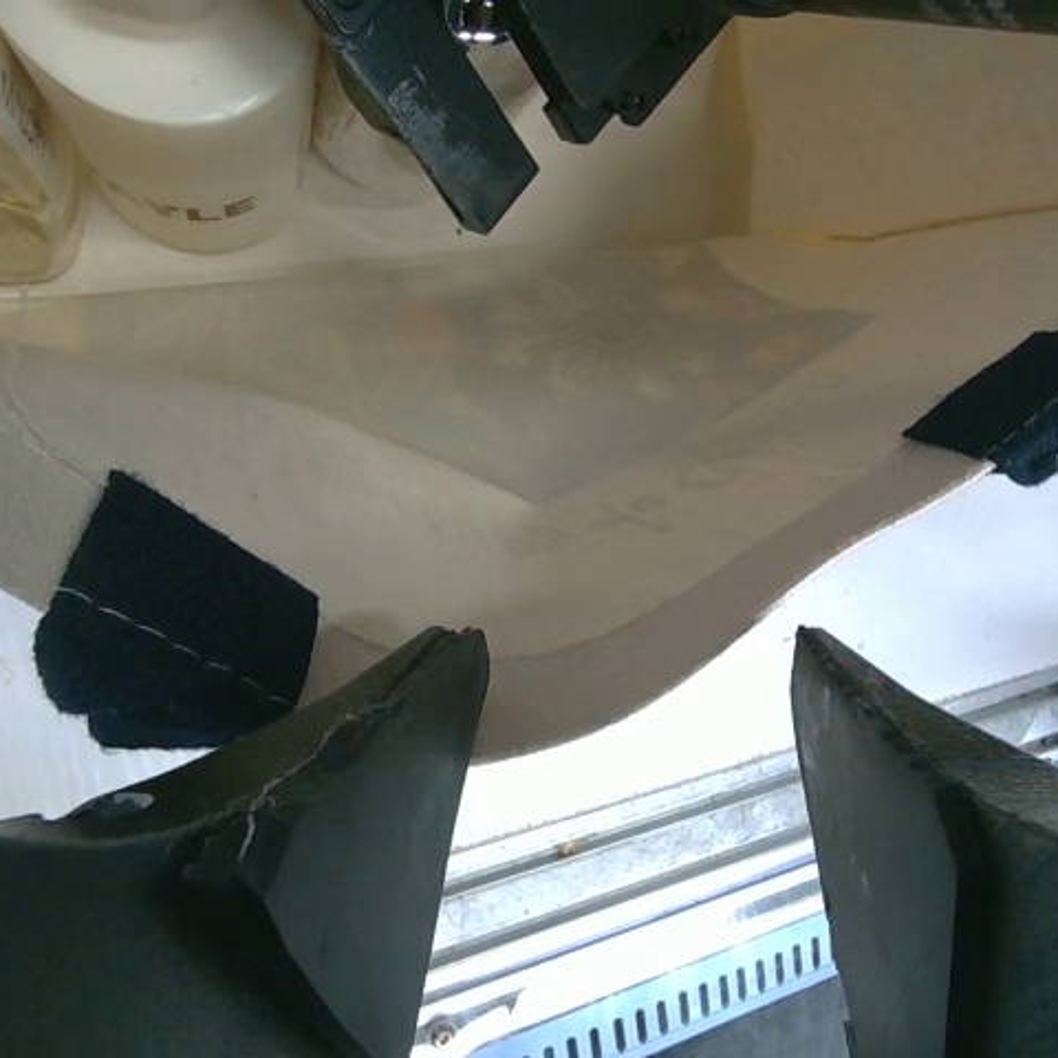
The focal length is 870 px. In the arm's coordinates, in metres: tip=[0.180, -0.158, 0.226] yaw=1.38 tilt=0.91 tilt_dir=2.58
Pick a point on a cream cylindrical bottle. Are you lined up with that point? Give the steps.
Cream cylindrical bottle: at (184, 98)
Spot straight below the gripper: (593, 628)
Gap right in the picture: about -0.071 m
Gap up in the picture: about 0.111 m
Picture right, in the arm's axes = (cos(yaw), sin(yaw)) = (cos(1.38), sin(1.38)) = (0.190, 0.982)
Picture up, in the arm's axes = (-sin(yaw), cos(yaw)) = (-0.982, 0.190)
Move = gap right * picture right + gap up * picture up = -0.071 * (0.190, 0.982) + 0.111 * (-0.982, 0.190) = (-0.122, -0.049) m
Goal = tip + move = (0.180, -0.158) + (-0.122, -0.049) = (0.058, -0.207) m
Length of the move = sqrt((-0.122)^2 + (-0.049)^2) = 0.131 m
Lined up (within 0.02 m)? 0.131 >= 0.02, so no
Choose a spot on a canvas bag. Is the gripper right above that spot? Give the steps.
Canvas bag: at (580, 430)
Spot straight below the gripper: (593, 628)
Gap right in the picture: about 0.032 m
Gap up in the picture: about 0.044 m
Picture right, in the arm's axes = (cos(yaw), sin(yaw)) = (cos(1.38), sin(1.38)) = (0.190, 0.982)
Picture up, in the arm's axes = (-sin(yaw), cos(yaw)) = (-0.982, 0.190)
Move = gap right * picture right + gap up * picture up = 0.032 * (0.190, 0.982) + 0.044 * (-0.982, 0.190) = (-0.037, 0.040) m
Goal = tip + move = (0.180, -0.158) + (-0.037, 0.040) = (0.143, -0.118) m
Length of the move = sqrt((-0.037)^2 + 0.040^2) = 0.054 m
Lined up (within 0.02 m)? 0.054 >= 0.02, so no
